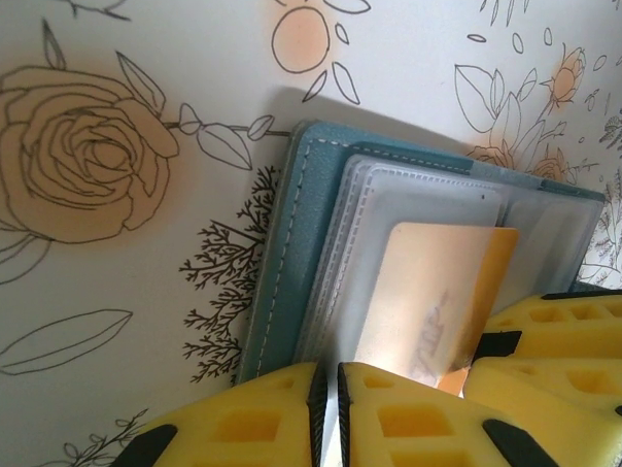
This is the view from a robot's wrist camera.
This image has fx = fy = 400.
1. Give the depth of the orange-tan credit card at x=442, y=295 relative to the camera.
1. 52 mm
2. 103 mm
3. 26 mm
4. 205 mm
2
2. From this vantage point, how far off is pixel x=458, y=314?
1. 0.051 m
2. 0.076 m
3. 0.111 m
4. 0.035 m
3
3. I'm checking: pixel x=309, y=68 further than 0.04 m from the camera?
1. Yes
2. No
1
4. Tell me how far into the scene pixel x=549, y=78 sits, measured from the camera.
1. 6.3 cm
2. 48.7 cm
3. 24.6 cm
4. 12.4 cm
4
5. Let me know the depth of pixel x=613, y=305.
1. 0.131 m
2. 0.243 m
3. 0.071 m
1
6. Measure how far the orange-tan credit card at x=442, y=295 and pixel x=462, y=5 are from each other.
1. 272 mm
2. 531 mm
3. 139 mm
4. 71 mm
4
